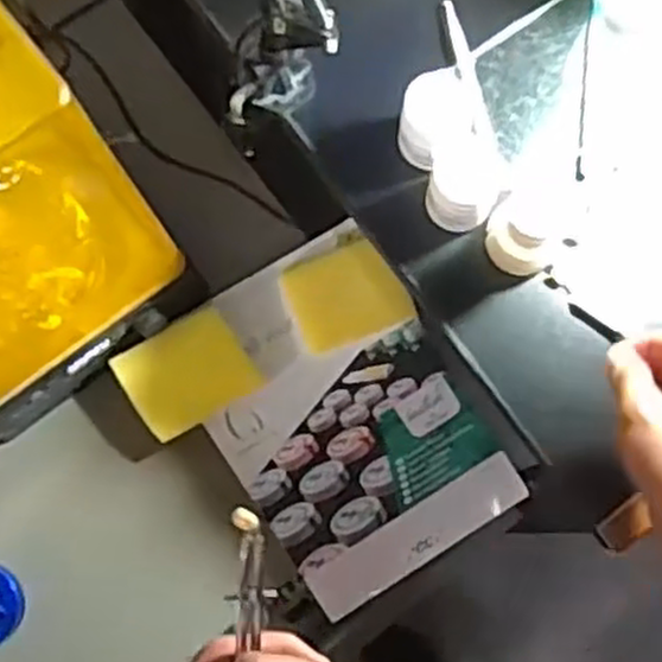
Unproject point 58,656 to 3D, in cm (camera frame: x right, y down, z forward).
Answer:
(-23.0, 27.9, 75.7)

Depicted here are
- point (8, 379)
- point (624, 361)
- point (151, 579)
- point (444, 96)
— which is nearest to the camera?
point (624, 361)

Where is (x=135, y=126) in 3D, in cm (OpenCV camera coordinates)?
(-16.2, -17.1, 82.1)

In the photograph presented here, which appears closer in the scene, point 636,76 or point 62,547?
point 636,76

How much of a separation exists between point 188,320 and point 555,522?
363 millimetres

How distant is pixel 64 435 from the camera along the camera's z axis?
0.79 m

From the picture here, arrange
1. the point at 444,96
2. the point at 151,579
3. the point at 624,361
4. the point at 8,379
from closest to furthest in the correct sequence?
the point at 624,361 → the point at 444,96 → the point at 8,379 → the point at 151,579

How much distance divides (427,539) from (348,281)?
0.24 meters

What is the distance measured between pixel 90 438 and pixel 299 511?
19.0 centimetres

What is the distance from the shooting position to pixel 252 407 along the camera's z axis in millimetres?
779

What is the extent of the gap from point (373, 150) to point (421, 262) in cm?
8.4

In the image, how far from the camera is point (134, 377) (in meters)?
0.77

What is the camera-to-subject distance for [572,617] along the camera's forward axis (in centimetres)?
136.6

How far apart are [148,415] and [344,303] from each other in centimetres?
19.3

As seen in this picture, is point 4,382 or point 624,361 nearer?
point 624,361

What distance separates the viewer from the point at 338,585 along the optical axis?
757 millimetres

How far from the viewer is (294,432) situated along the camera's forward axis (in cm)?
77.7

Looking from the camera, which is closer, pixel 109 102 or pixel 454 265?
pixel 454 265

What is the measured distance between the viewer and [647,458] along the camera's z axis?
45.6 centimetres

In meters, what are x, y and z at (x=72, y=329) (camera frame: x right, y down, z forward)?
(-0.195, 0.003, 0.719)

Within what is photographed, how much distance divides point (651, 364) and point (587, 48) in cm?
25.1

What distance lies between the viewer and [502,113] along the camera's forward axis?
63.5 centimetres

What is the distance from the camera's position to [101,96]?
81.5cm
